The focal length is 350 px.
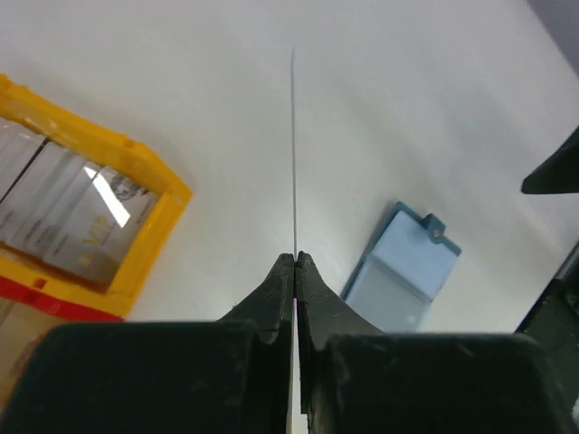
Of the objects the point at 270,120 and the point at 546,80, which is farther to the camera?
the point at 546,80

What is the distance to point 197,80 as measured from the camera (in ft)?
1.220

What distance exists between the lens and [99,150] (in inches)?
10.80

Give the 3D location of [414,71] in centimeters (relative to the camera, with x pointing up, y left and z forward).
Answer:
(19.9, -16.5, 47.9)

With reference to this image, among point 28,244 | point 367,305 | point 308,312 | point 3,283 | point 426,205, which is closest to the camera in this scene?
point 308,312

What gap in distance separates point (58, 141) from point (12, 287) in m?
0.124

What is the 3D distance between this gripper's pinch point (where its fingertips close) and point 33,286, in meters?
0.186

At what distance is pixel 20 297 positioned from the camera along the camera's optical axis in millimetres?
224

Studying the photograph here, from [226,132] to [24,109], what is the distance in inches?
6.75

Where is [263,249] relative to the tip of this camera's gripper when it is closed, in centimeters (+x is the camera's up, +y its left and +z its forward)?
(-1.3, 3.2, 21.3)

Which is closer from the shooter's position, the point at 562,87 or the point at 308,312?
the point at 308,312

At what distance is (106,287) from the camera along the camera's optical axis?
0.283m

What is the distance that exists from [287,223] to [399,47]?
30.0cm

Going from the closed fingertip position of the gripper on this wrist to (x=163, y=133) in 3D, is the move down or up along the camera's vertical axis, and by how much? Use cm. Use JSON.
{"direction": "up", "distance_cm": 10.3}

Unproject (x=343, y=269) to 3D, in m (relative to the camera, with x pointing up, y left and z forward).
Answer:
(-0.057, -0.054, 0.388)

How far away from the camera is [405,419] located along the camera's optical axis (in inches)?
1.15

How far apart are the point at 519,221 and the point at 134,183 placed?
1.626 ft

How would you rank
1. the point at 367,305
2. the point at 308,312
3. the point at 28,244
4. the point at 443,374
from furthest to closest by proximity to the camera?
the point at 367,305 > the point at 28,244 > the point at 308,312 > the point at 443,374

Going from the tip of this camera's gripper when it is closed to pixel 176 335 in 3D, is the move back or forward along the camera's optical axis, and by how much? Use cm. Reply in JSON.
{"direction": "back", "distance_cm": 11.6}

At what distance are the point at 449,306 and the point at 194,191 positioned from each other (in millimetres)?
326

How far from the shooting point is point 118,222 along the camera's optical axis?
0.299m

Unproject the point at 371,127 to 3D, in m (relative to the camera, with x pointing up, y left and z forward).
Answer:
(0.112, -0.095, 0.436)

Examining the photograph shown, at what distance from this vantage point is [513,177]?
0.506 metres

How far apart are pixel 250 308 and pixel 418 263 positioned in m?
0.351

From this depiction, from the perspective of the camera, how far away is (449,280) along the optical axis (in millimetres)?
434

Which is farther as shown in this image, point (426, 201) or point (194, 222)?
point (426, 201)

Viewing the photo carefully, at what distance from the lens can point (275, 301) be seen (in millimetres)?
92
